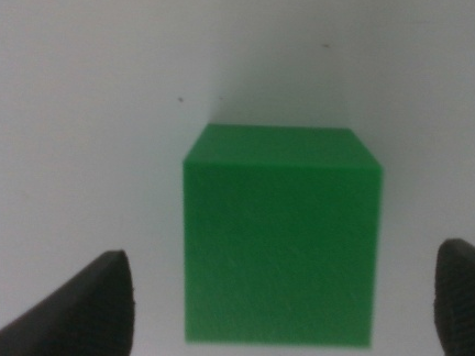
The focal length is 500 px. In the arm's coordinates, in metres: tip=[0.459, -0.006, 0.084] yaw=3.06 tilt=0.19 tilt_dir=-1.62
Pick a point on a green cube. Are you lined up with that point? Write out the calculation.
Green cube: pixel (283, 184)
Spot straight below the gripper: (291, 265)
Error right in the picture ≈ -0.002 m
Error up in the picture ≈ 0.022 m
Picture right, in the arm's axes = (cos(yaw), sin(yaw)) = (cos(3.06), sin(3.06)) = (-0.997, 0.082)
Picture up, in the arm's axes = (-sin(yaw), cos(yaw)) = (-0.082, -0.997)
Move = error right × picture right + error up × picture up = -0.002 × (-0.997, 0.082) + 0.022 × (-0.082, -0.997) = (0.000, -0.022) m
Goal = tip + move = (0.459, -0.006) + (0.000, -0.022) = (0.459, -0.028) m
Distance to move = √(0.000² + (-0.022)²) = 0.022 m
Lined up (within 0.02 m)? 0.022 ≥ 0.02, so no
